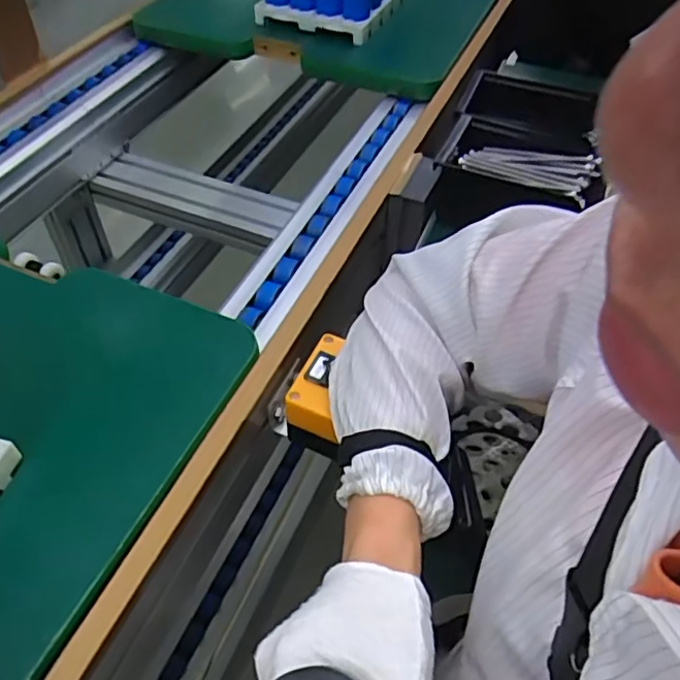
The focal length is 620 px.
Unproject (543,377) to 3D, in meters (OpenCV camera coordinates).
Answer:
(0.132, 0.024, 0.406)

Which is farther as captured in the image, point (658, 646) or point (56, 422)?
point (56, 422)

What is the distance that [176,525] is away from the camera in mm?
450

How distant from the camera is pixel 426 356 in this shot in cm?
44.7

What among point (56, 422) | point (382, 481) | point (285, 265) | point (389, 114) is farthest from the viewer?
point (389, 114)

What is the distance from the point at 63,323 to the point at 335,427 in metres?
0.286

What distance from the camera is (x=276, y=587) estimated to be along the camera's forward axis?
0.843 metres

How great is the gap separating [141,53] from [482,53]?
516mm

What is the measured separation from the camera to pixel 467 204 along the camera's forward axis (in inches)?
27.56

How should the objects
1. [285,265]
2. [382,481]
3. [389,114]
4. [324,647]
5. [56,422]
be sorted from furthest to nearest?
[389,114]
[285,265]
[56,422]
[382,481]
[324,647]

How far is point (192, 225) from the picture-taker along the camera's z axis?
879mm

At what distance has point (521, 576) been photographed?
12.82 inches

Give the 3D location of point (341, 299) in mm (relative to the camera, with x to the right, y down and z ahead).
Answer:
(1, -50, 753)

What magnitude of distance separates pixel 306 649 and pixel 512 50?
2.945 feet

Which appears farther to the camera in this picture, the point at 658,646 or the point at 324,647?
the point at 324,647

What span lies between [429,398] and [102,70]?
762 mm

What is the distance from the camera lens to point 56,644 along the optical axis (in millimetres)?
380

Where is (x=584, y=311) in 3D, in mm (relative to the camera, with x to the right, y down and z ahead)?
(137, -16, 351)

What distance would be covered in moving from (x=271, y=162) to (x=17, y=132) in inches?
27.55

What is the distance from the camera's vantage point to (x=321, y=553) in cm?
88.5

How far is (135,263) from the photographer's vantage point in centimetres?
118.4

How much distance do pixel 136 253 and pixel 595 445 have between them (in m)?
1.033

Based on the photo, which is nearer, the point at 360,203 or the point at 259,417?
the point at 259,417
